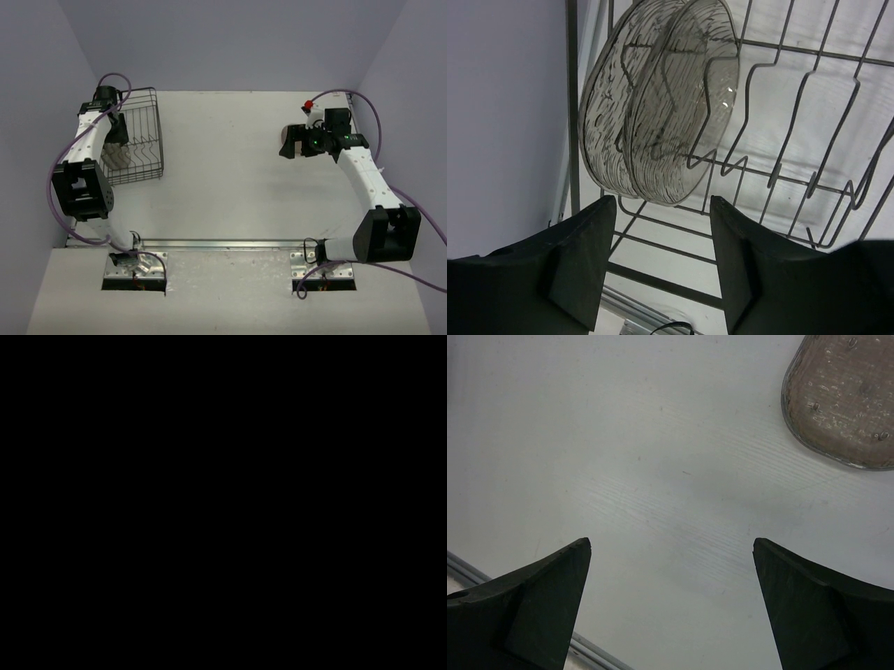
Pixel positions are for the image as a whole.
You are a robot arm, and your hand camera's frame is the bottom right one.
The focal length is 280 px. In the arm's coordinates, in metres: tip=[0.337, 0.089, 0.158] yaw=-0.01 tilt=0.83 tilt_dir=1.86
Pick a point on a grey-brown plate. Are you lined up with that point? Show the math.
Grey-brown plate: pixel (845, 401)
Spot straight below the gripper: (719, 516)
Offset right in the picture ≈ 0.120 m
Offset up in the picture ≈ 0.111 m
Picture right, in the arm's axes = (cos(yaw), sin(yaw)) = (cos(-0.01), sin(-0.01)) = (1.000, -0.010)
Picture up, in the arm's axes = (-sin(yaw), cos(yaw)) = (0.010, 1.000)
Move = offset right * picture right + offset up * picture up = 0.120 * (1.000, -0.010) + 0.111 * (0.010, 1.000) = (0.121, 0.110) m
Goal = tip + move = (0.337, 0.089) + (0.121, 0.110) = (0.458, 0.199) m
Length of the move = sqrt(0.121^2 + 0.110^2) = 0.164 m
Lined up (within 0.02 m)? 0.164 >= 0.02, so no
